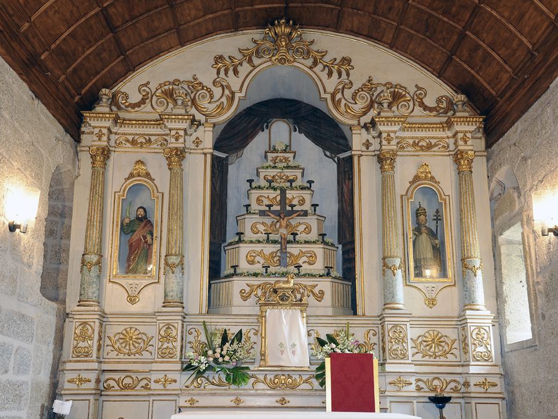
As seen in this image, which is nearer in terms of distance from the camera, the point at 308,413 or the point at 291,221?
the point at 308,413

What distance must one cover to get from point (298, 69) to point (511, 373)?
5650 millimetres

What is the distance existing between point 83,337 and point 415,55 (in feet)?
22.0

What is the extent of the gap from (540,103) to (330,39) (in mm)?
3848

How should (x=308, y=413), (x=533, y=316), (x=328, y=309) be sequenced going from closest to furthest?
(x=308, y=413)
(x=533, y=316)
(x=328, y=309)

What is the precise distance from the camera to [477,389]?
30.9 ft

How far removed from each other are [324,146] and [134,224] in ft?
11.6

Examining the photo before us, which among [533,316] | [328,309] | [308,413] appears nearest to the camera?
[308,413]

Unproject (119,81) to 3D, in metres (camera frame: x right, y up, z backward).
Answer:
(-2.56, 2.05, -10.97)

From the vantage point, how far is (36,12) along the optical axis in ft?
27.4

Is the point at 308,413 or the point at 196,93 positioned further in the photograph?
the point at 196,93

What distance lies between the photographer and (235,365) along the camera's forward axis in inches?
374

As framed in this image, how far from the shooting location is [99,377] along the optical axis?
31.1ft

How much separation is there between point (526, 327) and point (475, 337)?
2.89 ft

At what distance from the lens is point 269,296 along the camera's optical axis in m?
10.2

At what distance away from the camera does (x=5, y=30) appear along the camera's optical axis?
308 inches

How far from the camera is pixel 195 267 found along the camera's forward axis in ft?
33.7

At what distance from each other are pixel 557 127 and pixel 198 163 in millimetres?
5273

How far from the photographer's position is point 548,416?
817 centimetres

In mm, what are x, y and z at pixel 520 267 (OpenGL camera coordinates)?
(3626, -863, -10233)

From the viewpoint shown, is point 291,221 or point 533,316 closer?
point 533,316

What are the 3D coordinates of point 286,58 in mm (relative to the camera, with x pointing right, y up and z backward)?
(128, 2460, -11117)

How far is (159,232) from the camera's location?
10383mm
